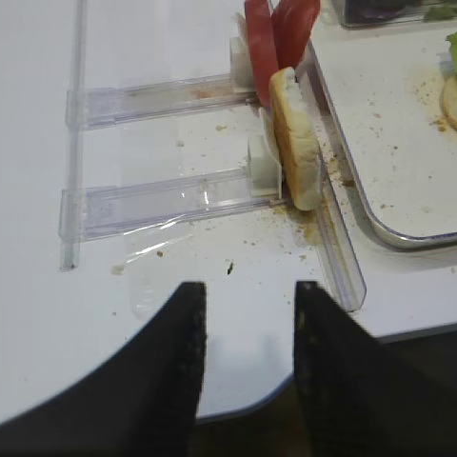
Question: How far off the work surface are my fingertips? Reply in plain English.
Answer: The tips are 15.5 cm up.

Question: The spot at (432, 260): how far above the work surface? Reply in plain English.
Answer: Its height is 0.0 cm.

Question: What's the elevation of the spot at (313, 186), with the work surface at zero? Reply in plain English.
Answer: It's 5.4 cm up.

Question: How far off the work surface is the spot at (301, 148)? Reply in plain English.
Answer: Its height is 7.7 cm.

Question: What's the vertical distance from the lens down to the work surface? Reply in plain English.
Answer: The camera is at 27.2 cm.

